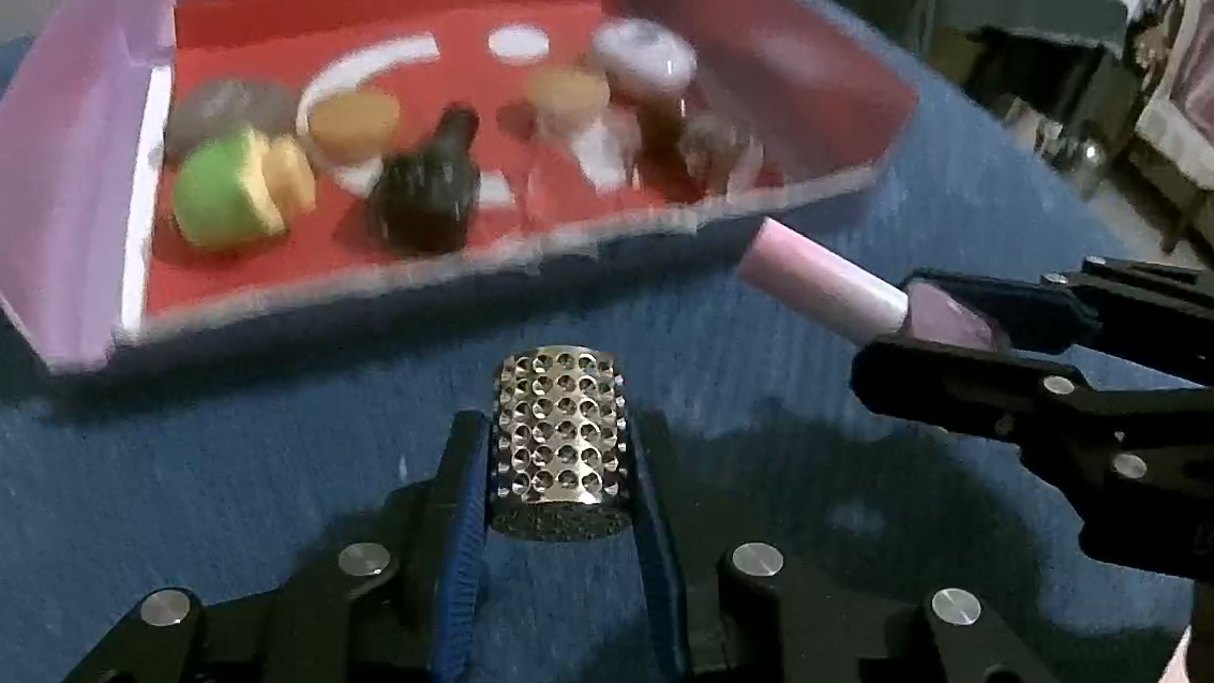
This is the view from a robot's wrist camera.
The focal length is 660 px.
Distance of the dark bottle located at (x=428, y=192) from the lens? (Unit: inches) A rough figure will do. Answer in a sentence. The camera is separated from the dark bottle located at (x=428, y=192) by 8 inches.
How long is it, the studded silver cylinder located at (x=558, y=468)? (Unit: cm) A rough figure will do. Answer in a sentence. A ruler laid along the studded silver cylinder located at (x=558, y=468) would read about 4 centimetres.
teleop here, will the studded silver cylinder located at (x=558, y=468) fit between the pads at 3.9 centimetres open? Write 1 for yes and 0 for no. 1
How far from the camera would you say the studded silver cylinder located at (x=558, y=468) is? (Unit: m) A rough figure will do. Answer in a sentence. Measured from the camera, the studded silver cylinder located at (x=558, y=468) is 0.11 metres away.
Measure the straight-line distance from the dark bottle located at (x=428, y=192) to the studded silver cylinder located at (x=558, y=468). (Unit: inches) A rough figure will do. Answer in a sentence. The real-world distance between the dark bottle located at (x=428, y=192) and the studded silver cylinder located at (x=558, y=468) is approximately 5 inches.
